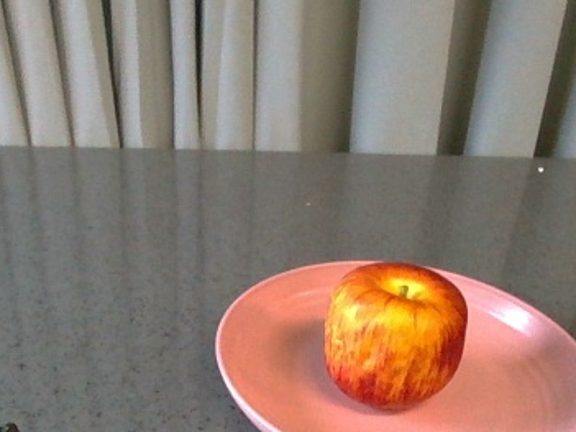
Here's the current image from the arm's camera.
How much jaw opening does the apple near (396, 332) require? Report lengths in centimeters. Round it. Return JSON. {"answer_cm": 7}
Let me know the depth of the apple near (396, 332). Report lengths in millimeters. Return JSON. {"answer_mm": 298}
